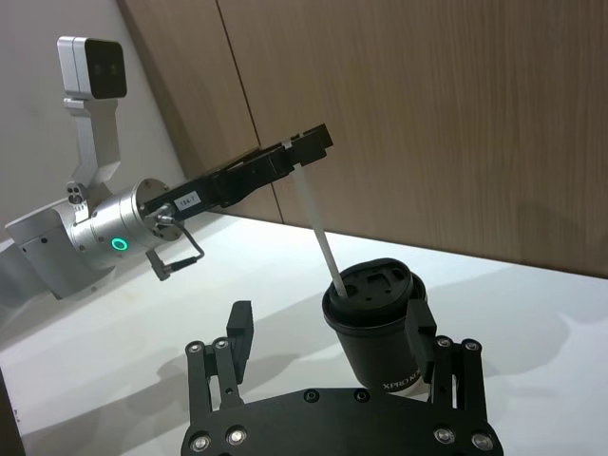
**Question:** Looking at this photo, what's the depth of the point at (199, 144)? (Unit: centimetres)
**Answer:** 87.5 centimetres

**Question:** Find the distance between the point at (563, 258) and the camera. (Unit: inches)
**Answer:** 16.8 inches

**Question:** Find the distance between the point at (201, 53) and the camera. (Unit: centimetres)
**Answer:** 70.3 centimetres

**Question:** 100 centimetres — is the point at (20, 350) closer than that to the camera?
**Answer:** yes

